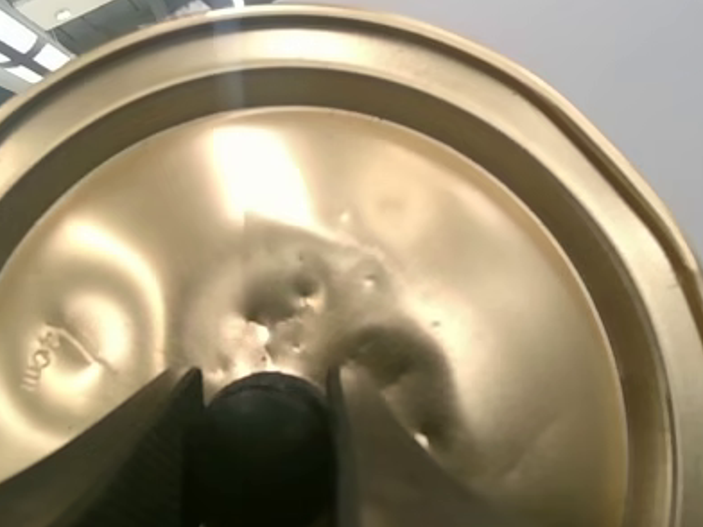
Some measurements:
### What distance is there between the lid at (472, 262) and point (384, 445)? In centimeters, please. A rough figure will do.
6 centimeters

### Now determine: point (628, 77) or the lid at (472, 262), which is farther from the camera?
point (628, 77)

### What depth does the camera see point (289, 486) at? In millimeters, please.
116 millimeters

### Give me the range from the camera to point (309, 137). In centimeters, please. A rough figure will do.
14 centimeters

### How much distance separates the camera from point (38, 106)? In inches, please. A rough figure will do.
5 inches

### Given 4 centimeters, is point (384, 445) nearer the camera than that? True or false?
false

